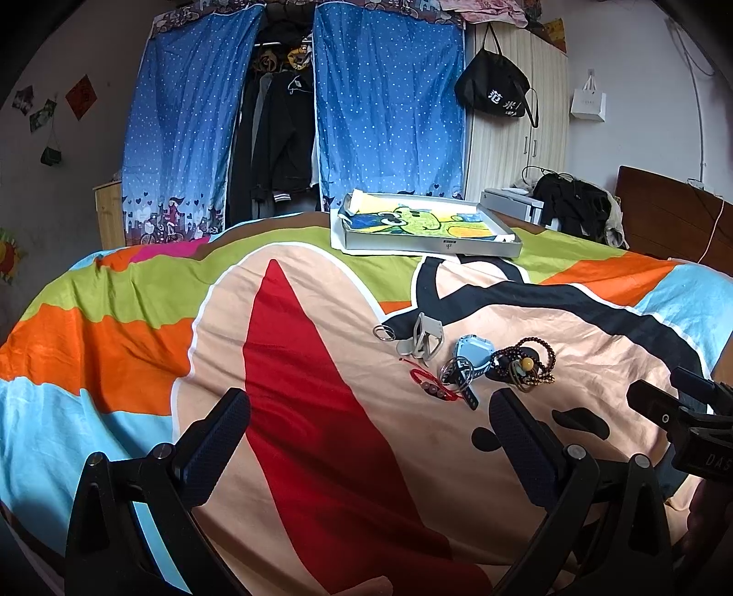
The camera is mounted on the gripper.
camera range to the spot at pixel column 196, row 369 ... 0.293 m
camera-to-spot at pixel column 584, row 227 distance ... 0.829 m
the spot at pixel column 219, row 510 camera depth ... 0.141 m
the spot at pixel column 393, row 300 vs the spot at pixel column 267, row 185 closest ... the spot at pixel column 393, row 300
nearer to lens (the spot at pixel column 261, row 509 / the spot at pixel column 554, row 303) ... the spot at pixel column 261, row 509
